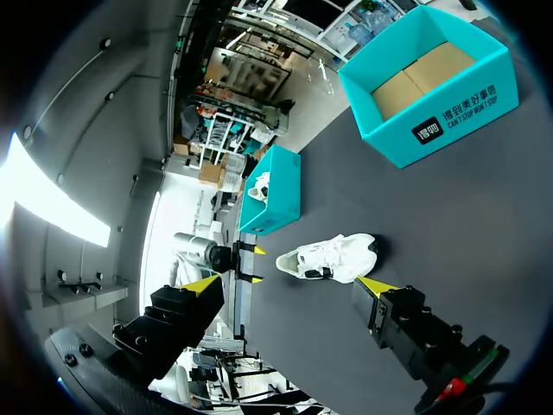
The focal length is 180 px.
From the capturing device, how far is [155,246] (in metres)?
3.79

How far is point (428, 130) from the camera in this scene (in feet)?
0.73

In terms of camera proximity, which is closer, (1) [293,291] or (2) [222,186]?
(1) [293,291]

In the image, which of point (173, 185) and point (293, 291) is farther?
point (173, 185)

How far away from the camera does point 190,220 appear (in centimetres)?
438.9

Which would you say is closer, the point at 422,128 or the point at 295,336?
the point at 422,128

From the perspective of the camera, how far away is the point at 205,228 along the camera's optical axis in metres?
4.07

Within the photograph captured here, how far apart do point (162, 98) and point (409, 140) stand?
427.6 cm

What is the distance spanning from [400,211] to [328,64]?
3262mm

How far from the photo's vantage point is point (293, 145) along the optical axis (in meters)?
2.88

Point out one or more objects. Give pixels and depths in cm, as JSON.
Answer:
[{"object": "shoe", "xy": [333, 256], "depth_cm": 37.8}]

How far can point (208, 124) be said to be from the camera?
313.2 centimetres

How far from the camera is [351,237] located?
36.3 cm

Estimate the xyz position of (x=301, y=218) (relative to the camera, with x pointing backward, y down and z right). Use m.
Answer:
(-0.676, 0.020, 0.047)

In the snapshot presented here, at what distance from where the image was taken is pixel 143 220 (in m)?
3.74

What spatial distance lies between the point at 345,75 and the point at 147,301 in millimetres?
5497

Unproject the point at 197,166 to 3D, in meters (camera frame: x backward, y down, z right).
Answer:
(-4.748, -1.370, -2.677)

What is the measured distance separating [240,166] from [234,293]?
2.28m
